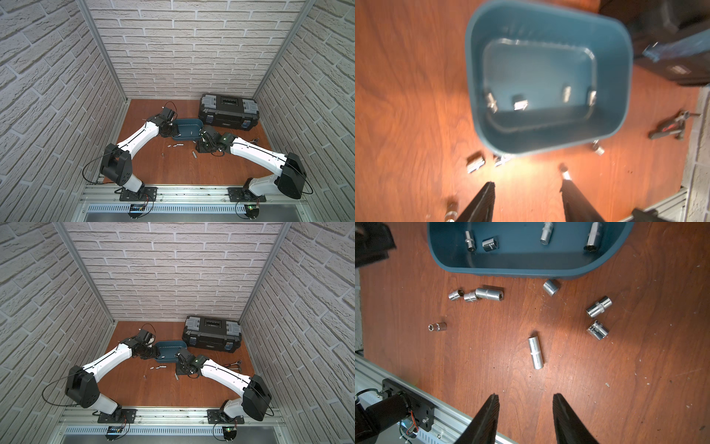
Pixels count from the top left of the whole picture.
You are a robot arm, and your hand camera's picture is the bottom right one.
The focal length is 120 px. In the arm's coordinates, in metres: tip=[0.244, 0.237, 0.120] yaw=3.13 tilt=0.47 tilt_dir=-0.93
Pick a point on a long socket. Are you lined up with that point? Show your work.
Long socket: pixel (535, 353)
Going straight down, the gripper lands at: (549, 359)
Gap right in the picture ~ -0.020 m
Gap up in the picture ~ 0.012 m
Picture right, in the arm's axes = (cos(yaw), sin(yaw)) = (cos(3.13), sin(3.13)) = (-1.000, 0.012)
Picture up, in the arm's axes = (-sin(yaw), cos(yaw)) = (-0.012, -1.000)
Move = gap right * picture right + gap up * picture up = -0.020 * (-1.000, 0.012) + 0.012 * (-0.012, -1.000) = (0.020, -0.012) m
Goal = tip + move = (0.244, 0.237) + (0.020, -0.012) = (0.264, 0.225) m
Length of the move = sqrt(0.020**2 + (-0.012)**2) = 0.023 m
Lined up (within 0.02 m)? 0.023 >= 0.02, so no
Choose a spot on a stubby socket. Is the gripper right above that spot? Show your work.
Stubby socket: pixel (551, 287)
Going straight down, the gripper lands at: (549, 359)
Gap right in the picture ~ 0.002 m
Gap up in the picture ~ 0.101 m
Picture right, in the arm's axes = (cos(yaw), sin(yaw)) = (cos(3.13), sin(3.13)) = (-1.000, 0.012)
Picture up, in the arm's axes = (-sin(yaw), cos(yaw)) = (-0.012, -1.000)
Move = gap right * picture right + gap up * picture up = 0.002 * (-1.000, 0.012) + 0.101 * (-0.012, -1.000) = (-0.003, -0.101) m
Goal = tip + move = (0.244, 0.237) + (-0.003, -0.101) = (0.241, 0.136) m
Length of the move = sqrt((-0.003)**2 + (-0.101)**2) = 0.101 m
Lined up (within 0.02 m)? 0.101 >= 0.02, so no
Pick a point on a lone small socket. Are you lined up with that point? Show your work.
Lone small socket: pixel (437, 327)
Going straight down, the gripper lands at: (549, 359)
Gap right in the picture ~ -0.223 m
Gap up in the picture ~ 0.043 m
Picture right, in the arm's axes = (cos(yaw), sin(yaw)) = (cos(3.13), sin(3.13)) = (-1.000, 0.012)
Picture up, in the arm's axes = (-sin(yaw), cos(yaw)) = (-0.012, -1.000)
Move = gap right * picture right + gap up * picture up = -0.223 * (-1.000, 0.012) + 0.043 * (-0.012, -1.000) = (0.222, -0.046) m
Goal = tip + move = (0.244, 0.237) + (0.222, -0.046) = (0.466, 0.191) m
Length of the move = sqrt(0.222**2 + (-0.046)**2) = 0.227 m
Lined up (within 0.02 m)? 0.227 >= 0.02, so no
